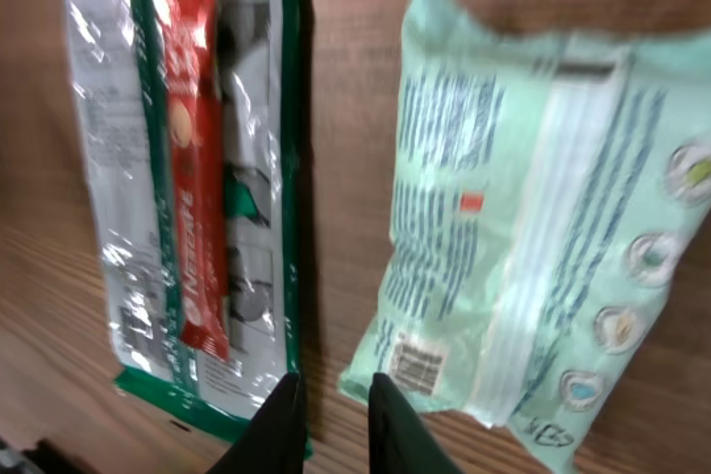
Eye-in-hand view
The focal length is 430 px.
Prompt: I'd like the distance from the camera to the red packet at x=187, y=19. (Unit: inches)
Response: 6.0

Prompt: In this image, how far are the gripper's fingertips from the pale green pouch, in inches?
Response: 3.0

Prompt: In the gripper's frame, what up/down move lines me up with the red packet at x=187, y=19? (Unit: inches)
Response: 3.1 up

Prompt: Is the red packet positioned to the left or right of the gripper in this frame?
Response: left

